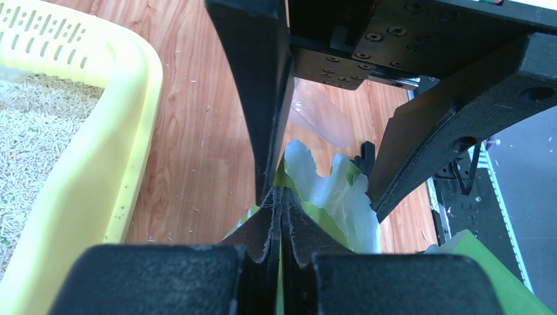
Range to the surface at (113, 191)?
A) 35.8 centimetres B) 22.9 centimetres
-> B
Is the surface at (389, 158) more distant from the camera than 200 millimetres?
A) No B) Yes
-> A
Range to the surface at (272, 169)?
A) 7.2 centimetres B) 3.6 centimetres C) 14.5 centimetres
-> C
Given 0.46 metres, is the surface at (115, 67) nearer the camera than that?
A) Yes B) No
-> A
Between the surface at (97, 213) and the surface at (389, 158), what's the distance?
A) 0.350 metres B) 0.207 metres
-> B
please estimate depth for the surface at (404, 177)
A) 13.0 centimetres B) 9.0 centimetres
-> A
